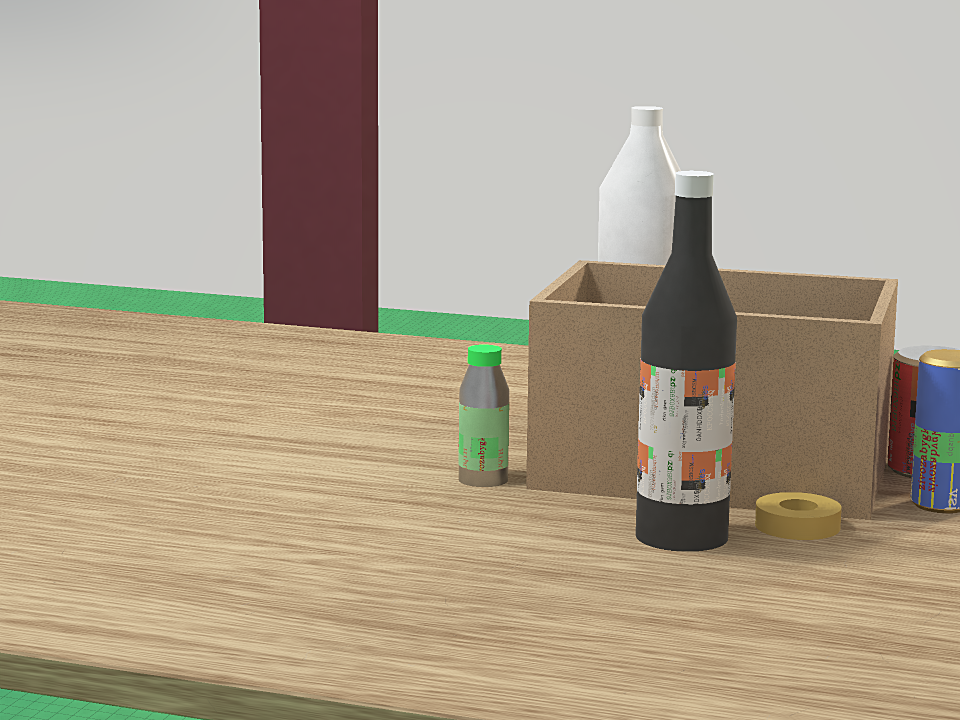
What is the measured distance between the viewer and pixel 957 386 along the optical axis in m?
1.711

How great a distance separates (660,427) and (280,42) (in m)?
1.883

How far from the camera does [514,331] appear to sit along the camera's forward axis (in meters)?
6.514

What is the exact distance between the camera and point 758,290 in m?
1.895

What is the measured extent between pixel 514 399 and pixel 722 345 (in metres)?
0.523

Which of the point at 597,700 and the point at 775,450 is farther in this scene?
the point at 775,450

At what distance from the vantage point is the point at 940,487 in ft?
5.686

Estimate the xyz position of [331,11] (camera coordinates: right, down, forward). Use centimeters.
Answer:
(-24.2, -56.7, 330.8)

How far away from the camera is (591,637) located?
1451 mm

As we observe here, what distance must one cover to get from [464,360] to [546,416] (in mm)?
498

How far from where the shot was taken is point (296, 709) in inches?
53.16

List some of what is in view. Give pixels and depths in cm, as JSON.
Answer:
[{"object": "bottle", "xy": [484, 419], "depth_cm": 178.7}]

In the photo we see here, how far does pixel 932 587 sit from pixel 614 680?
31.9cm

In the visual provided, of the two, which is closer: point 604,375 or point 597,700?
point 597,700

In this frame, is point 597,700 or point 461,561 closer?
point 597,700

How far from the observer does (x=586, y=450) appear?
1.774 m

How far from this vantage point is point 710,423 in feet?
5.298

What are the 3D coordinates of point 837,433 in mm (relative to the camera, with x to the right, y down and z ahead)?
(301, 62, 1712)
